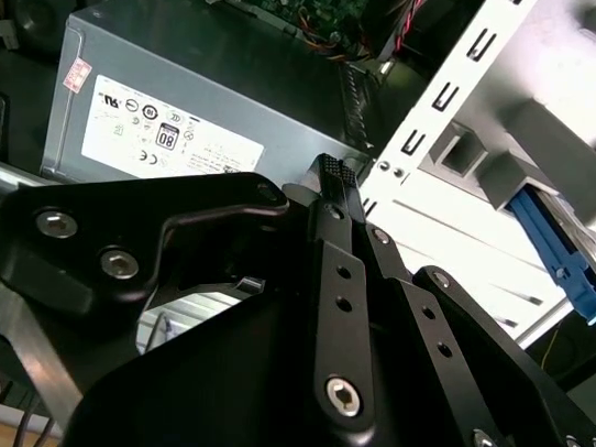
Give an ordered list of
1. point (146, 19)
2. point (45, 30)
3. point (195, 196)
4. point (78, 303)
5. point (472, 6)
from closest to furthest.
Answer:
1. point (78, 303)
2. point (195, 196)
3. point (472, 6)
4. point (146, 19)
5. point (45, 30)

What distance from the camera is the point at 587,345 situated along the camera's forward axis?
172.0 cm

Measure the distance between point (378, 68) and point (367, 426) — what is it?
277 mm

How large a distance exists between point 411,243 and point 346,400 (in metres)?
0.379

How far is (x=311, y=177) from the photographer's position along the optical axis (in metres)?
0.157

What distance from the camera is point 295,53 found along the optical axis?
276 millimetres

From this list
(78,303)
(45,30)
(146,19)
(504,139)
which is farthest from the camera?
(504,139)

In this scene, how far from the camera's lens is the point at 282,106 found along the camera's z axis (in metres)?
0.198

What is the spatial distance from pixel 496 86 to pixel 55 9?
1.090 feet

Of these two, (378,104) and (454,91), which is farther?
(378,104)

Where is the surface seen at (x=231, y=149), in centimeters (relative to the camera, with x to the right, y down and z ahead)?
(-3.1, -3.4, 20.1)

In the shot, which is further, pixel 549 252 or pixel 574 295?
pixel 549 252

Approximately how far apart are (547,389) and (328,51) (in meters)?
0.263

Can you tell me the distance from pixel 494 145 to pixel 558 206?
0.231 ft

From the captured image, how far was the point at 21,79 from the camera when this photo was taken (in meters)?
0.293

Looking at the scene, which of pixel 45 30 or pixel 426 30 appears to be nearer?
pixel 426 30

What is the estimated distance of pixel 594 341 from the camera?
170.5cm

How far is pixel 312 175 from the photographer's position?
157 mm

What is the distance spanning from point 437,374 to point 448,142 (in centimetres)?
27.5

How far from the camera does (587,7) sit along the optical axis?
11.61 inches

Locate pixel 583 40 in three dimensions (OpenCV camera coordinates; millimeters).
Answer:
(208, -134, 308)

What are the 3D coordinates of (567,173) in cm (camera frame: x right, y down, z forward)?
(16.9, -3.1, 26.8)

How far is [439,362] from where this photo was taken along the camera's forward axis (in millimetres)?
79
